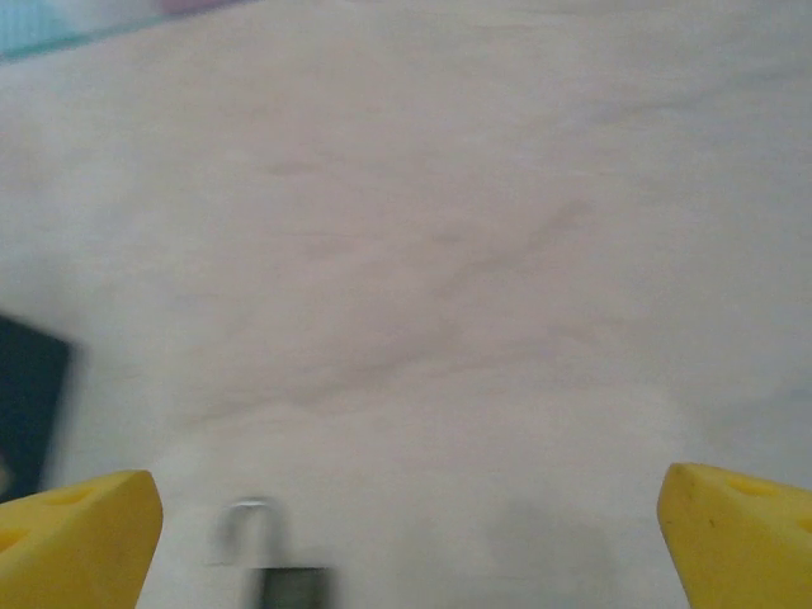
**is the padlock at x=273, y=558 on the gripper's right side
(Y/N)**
N

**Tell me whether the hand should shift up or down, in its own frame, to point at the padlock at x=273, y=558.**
down

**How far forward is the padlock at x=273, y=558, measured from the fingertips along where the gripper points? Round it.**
0.08 metres

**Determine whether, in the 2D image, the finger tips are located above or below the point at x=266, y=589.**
above

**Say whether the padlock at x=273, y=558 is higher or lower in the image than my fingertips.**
lower

